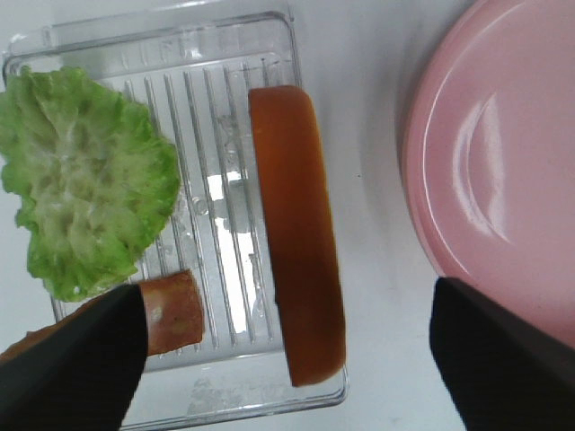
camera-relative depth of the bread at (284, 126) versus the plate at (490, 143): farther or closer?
closer

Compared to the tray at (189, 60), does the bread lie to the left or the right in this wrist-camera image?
right

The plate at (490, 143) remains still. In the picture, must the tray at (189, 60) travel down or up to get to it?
down

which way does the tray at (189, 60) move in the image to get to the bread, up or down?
down

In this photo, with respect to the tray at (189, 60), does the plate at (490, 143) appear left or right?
right

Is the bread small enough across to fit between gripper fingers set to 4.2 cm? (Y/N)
Y

